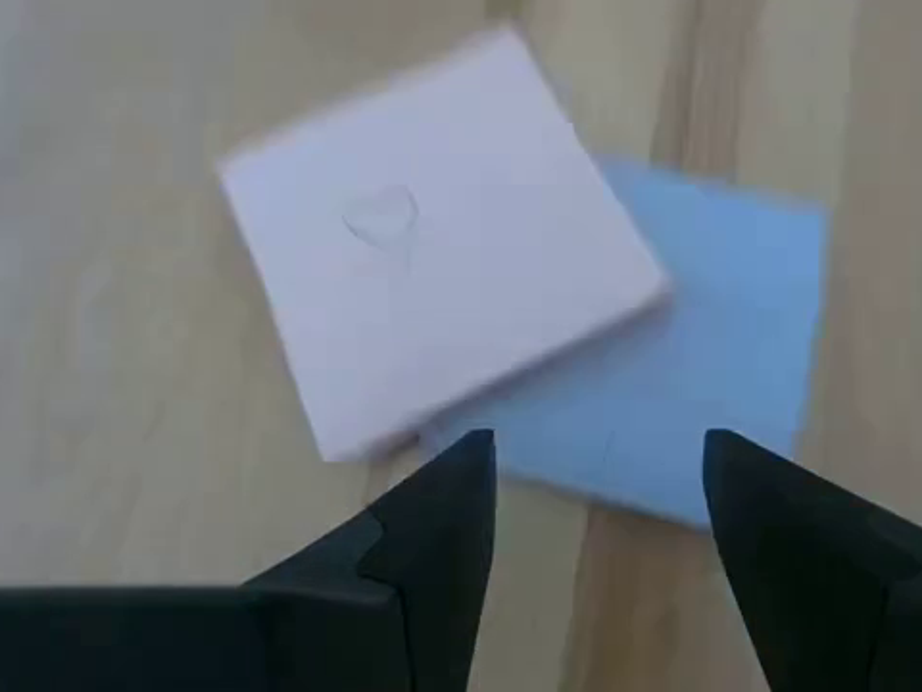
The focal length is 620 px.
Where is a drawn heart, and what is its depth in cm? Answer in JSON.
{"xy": [381, 212], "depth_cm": 13.6}
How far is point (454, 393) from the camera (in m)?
0.124
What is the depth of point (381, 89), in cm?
15.7
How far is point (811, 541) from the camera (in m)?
0.071
